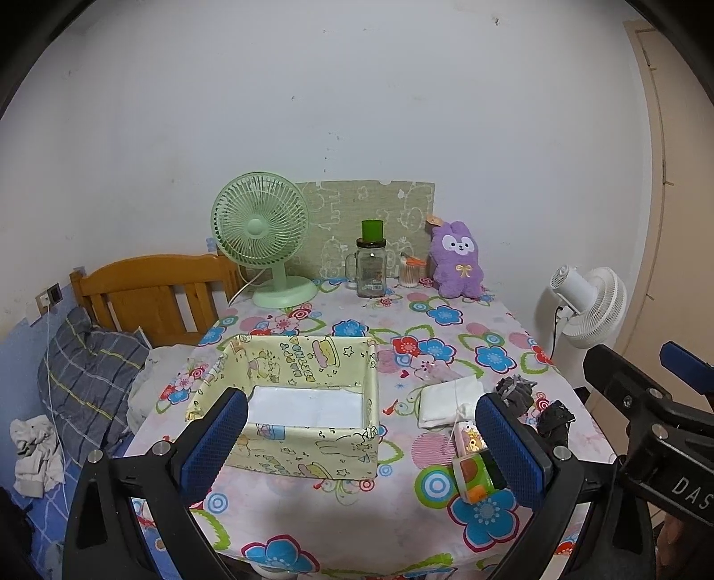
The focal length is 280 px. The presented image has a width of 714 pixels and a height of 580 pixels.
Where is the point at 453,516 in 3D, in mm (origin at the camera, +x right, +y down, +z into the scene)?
(99, 217, 219)

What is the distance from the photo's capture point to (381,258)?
2.147 feet

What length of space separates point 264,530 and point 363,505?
11.1 cm

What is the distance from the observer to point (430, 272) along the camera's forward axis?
80.8 centimetres

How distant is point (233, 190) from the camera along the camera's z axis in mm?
480

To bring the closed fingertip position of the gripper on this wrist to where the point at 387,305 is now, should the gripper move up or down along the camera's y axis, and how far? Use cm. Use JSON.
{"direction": "up", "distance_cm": 5.1}

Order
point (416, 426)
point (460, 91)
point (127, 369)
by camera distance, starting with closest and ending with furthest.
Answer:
point (416, 426) → point (460, 91) → point (127, 369)

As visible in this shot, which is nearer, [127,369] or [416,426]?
[416,426]

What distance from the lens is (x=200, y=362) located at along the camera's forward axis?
18.01 inches

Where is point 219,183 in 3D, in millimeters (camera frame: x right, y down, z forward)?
(-412, -379, 666)

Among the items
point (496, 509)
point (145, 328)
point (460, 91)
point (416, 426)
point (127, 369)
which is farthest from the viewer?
point (145, 328)

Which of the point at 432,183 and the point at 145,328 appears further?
the point at 145,328

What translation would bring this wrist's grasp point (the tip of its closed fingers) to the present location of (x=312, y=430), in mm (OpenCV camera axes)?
(-42, 70, 93)

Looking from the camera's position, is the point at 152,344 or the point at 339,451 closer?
the point at 339,451

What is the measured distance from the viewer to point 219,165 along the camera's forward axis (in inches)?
25.25

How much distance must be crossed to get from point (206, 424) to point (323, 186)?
728 mm

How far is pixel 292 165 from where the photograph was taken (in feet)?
2.168

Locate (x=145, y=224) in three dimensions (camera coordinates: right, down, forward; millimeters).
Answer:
(-741, -302, 696)

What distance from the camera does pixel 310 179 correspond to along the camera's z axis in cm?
68.4

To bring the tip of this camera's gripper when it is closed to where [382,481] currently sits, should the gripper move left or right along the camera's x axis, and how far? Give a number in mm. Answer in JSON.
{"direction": "right", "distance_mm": 25}

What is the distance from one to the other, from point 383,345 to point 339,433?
0.293m

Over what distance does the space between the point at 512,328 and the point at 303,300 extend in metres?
0.505

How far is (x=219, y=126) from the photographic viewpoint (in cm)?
58.3

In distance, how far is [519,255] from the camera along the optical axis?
78.6 centimetres

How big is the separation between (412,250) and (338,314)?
32.3 centimetres

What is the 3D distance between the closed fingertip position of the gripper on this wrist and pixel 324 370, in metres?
0.249

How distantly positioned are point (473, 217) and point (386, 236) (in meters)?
0.271
